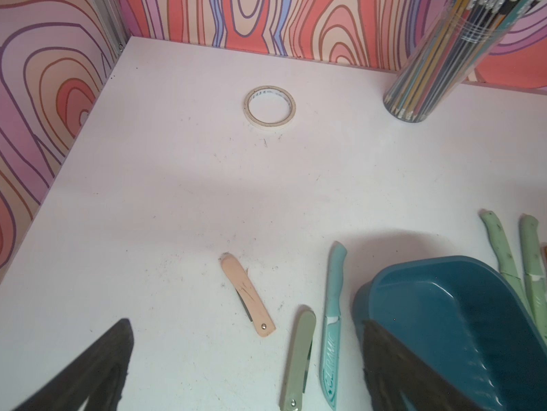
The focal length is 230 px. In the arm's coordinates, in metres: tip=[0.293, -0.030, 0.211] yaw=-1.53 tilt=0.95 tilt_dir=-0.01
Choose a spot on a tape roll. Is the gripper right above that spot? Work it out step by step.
Tape roll: pixel (266, 89)
Going straight down, the gripper lands at: (233, 329)
Error right in the image ~ 0.056 m
Error up in the image ~ 0.362 m
Image right, in the arm's axes = (cos(yaw), sin(yaw)) = (cos(-1.53), sin(-1.53)) = (0.041, -0.999)
Image up, in the arm's axes = (-sin(yaw), cos(yaw)) = (0.999, 0.041)
Move = error right * image right + error up * image up = 0.056 * (0.041, -0.999) + 0.362 * (0.999, 0.041) = (0.364, -0.041) m
Goal = tip + move = (0.293, -0.030) + (0.364, -0.041) = (0.657, -0.071) m
Length of the move = sqrt(0.364**2 + (-0.041)**2) = 0.366 m
Lined up (within 0.02 m)? 0.366 >= 0.02, so no
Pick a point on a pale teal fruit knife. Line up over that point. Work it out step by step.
Pale teal fruit knife: pixel (337, 256)
Going straight down, the gripper lands at: (233, 329)
Error right in the image ~ 0.134 m
Error up in the image ~ 0.079 m
Image right, in the arm's axes = (cos(yaw), sin(yaw)) = (cos(-1.53), sin(-1.53)) = (0.041, -0.999)
Image up, in the arm's axes = (-sin(yaw), cos(yaw)) = (0.999, 0.041)
Move = error right * image right + error up * image up = 0.134 * (0.041, -0.999) + 0.079 * (0.999, 0.041) = (0.084, -0.131) m
Goal = tip + move = (0.293, -0.030) + (0.084, -0.131) = (0.377, -0.161) m
Length of the move = sqrt(0.084**2 + (-0.131)**2) = 0.156 m
Lined up already (within 0.02 m)? 0.156 >= 0.02, so no
